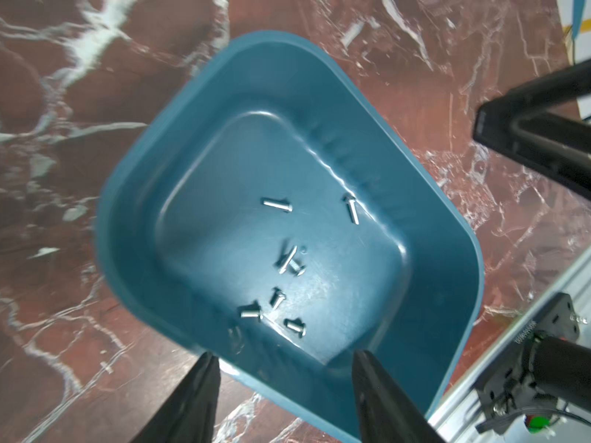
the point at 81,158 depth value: 6.0 in
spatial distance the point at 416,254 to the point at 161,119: 9.4 in
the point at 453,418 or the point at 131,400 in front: The point at 131,400
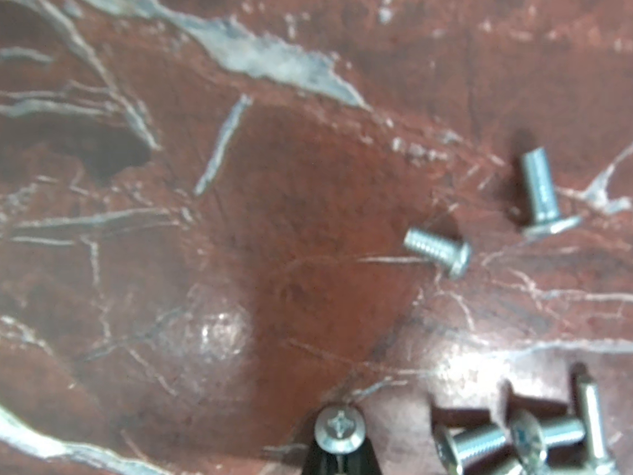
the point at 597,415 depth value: 3.3 in
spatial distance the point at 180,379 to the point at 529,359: 3.3 in
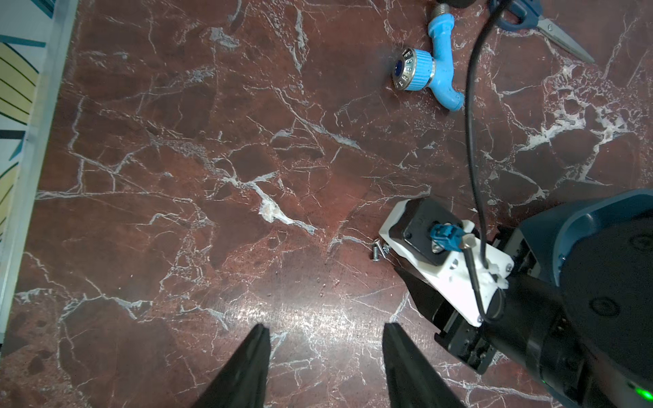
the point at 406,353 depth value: 2.9 in
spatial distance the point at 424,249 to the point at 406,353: 2.9 in
